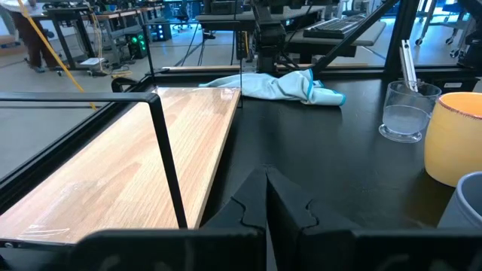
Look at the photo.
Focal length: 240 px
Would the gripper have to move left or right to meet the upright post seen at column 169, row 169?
It's left for the upright post seen at column 169, row 169.
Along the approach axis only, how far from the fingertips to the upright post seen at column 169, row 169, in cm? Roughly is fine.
Something like 4cm.
